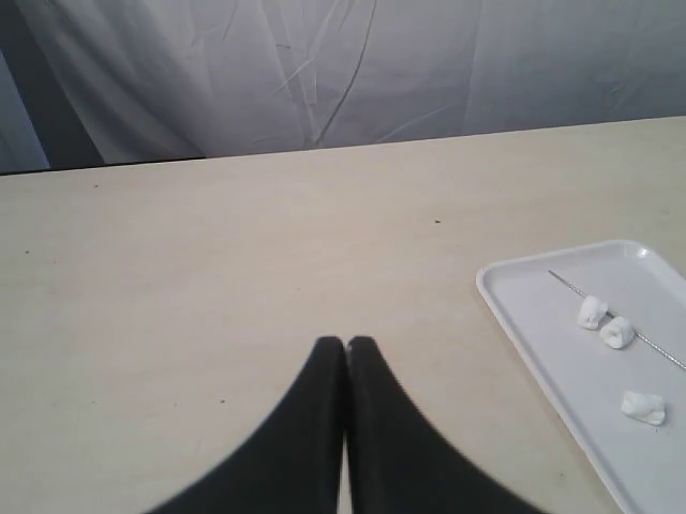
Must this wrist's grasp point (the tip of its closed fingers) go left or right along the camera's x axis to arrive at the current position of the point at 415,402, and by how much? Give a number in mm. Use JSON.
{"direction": "right", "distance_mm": 56}

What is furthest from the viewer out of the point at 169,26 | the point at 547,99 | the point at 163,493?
the point at 547,99

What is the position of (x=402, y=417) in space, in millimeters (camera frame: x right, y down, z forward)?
(10, 29, 83)

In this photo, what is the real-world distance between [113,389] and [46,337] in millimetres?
91

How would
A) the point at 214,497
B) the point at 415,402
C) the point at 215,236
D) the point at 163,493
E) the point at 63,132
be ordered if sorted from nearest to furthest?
the point at 214,497, the point at 163,493, the point at 415,402, the point at 215,236, the point at 63,132

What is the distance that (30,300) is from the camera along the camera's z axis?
19.56 inches

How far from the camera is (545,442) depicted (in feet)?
1.256

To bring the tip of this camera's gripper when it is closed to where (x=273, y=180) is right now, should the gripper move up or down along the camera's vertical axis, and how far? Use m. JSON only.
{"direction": "up", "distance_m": 0.096}

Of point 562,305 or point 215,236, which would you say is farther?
point 215,236

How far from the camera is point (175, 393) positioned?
41.8 cm

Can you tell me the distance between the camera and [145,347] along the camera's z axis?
1.488ft

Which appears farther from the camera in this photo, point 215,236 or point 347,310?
point 215,236

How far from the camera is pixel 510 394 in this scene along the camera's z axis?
41.3 cm

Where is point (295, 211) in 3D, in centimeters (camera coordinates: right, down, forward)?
(-5.2, -2.4, 59.9)

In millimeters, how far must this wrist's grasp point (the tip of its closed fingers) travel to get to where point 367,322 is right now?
355

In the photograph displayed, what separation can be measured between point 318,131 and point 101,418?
0.557 meters

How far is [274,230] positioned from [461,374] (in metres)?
0.251

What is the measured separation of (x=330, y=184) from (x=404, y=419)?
56.4 cm

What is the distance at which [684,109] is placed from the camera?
0.920m

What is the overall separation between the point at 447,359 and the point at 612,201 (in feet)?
1.013

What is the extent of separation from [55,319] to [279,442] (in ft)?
1.563

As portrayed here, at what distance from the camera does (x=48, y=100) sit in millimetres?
903

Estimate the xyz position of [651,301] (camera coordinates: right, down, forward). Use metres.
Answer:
(0.282, 0.062, 0.484)

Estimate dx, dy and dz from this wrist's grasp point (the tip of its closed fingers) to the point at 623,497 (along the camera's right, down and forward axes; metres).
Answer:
(0.185, 0.144, 0.233)

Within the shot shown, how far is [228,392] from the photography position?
418 millimetres

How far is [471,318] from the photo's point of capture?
18.63 inches

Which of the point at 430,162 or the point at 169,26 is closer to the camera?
the point at 430,162
